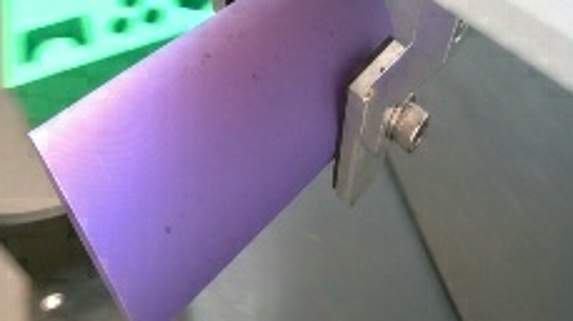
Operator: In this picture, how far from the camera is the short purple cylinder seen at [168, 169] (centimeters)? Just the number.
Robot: 9.3
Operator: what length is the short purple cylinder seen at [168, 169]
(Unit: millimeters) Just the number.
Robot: 90
